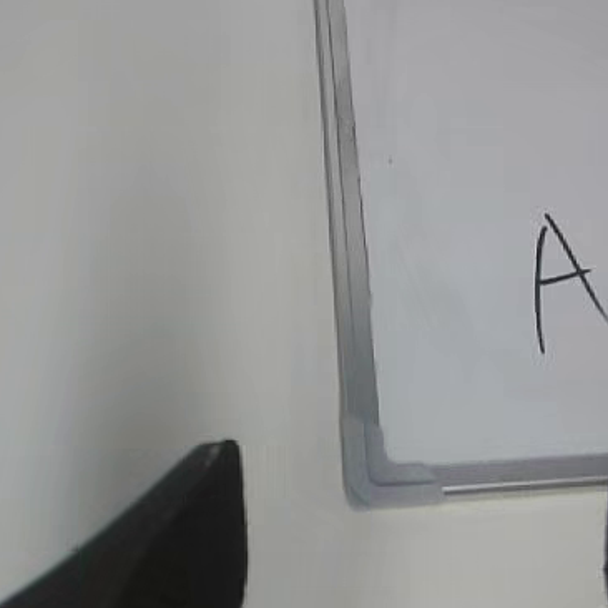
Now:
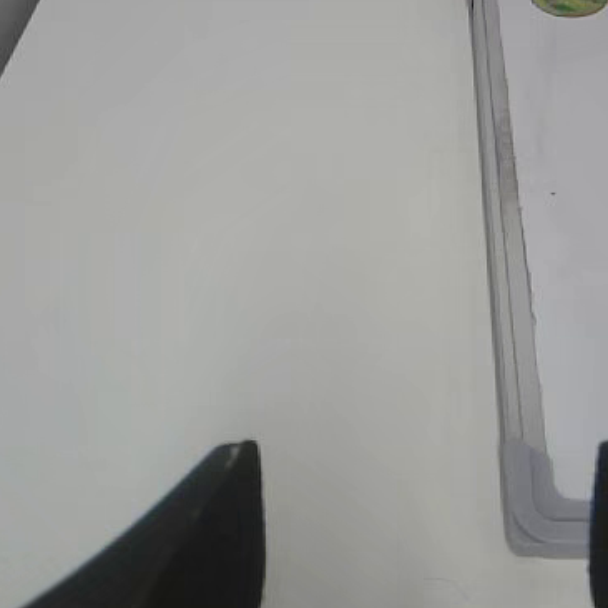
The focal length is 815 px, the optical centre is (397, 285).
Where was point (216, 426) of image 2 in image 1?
[82, 418]
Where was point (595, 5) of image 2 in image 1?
out of view
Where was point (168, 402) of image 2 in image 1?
[33, 398]
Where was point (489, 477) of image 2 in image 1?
[331, 448]
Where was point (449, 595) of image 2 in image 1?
[298, 554]
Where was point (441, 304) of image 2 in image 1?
[287, 282]
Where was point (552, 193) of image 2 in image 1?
[389, 160]
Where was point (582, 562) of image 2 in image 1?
[406, 515]
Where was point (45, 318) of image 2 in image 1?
out of view
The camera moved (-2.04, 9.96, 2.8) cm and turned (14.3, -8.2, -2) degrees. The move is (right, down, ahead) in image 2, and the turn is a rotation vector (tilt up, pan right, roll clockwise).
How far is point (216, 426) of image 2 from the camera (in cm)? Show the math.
Same point in image 1: (82, 418)
Lens distortion: small
With the camera's turn undone = (82, 418) rotated by (-14.3, 8.2, 2) degrees = (185, 619)
Parallax in y = 619 − 426 = 193 px
Pixels from centre = 619 − 285 = 334 px
Depth = (focal length × move down − pixels from centre × move ahead) / parallax = (815 × 9.96 − 334 × 2.8) / 193 = (8117.4 − 935.2) / 193 = 7182.2 / 193 = 37.2 cm
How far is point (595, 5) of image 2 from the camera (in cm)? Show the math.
Same point in image 1: out of view, so can't triangulate
Depth by eye ≈ 56.4 cm
